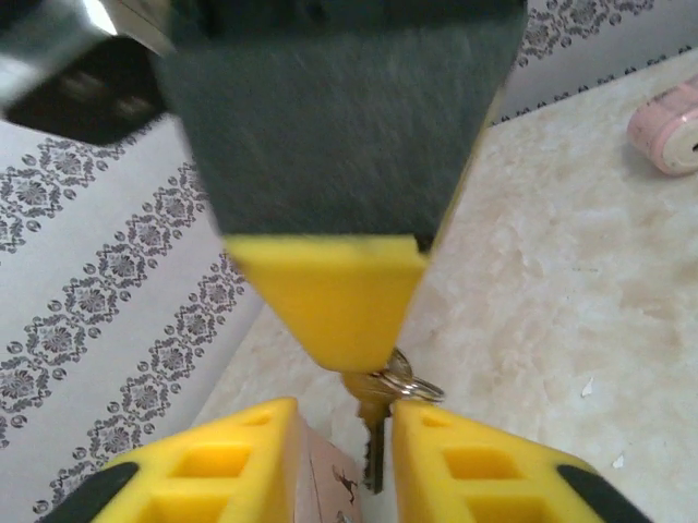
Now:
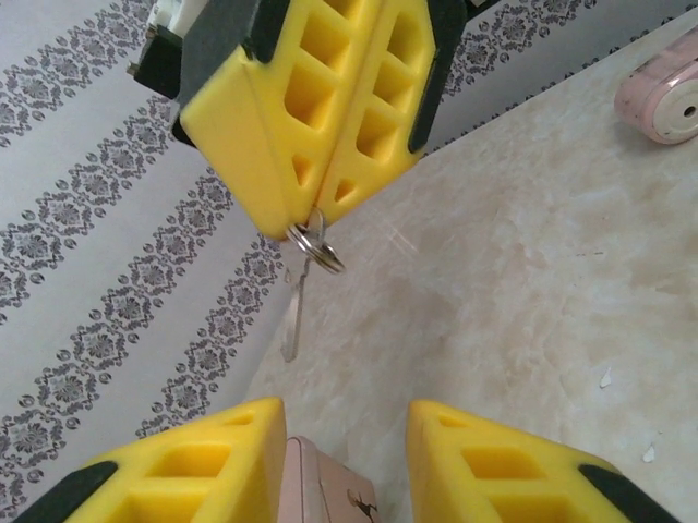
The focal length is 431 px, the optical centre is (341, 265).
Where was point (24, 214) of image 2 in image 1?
[24, 158]
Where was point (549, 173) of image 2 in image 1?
[554, 185]
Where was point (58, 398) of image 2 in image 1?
[46, 347]
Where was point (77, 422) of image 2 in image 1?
[64, 373]
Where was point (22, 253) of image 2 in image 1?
[20, 198]
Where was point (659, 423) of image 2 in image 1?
[631, 434]
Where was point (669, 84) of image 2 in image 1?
[683, 118]
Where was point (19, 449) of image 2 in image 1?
[4, 394]
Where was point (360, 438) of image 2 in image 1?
[345, 417]
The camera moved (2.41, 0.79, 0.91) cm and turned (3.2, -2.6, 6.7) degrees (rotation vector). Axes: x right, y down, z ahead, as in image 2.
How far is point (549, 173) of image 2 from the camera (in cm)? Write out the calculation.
In image 1: (554, 185)
Lens distortion: small
Corrected for the turn = (554, 185) rotated by (-3.2, 2.6, -6.7) degrees = (567, 182)
Disparity in x = 567 − 549 = 18 px
Pixels from centre = 567 − 341 = 226 px
Depth = (focal length × move right − pixels from centre × move ahead) ÷ disparity = (431 × 2.41 − 226 × 0.91) ÷ 18 = (1038.71 − 205.66) ÷ 18 = 833.05 ÷ 18 = 46.3 cm
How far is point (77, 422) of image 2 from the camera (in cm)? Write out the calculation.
In image 1: (64, 373)
Lens distortion: small
Corrected for the turn = (64, 373) rotated by (-3.2, 2.6, -6.7) degrees = (102, 426)
Disparity in x = 102 − 77 = 25 px
Pixels from centre = 102 − 341 = -239 px
Depth = (focal length × move right − pixels from centre × move ahead) ÷ disparity = (431 × 2.41 − (-239) × 0.91) ÷ 25 = (1038.71 − (-217.49)) ÷ 25 = 1256.2 ÷ 25 = 50.2 cm
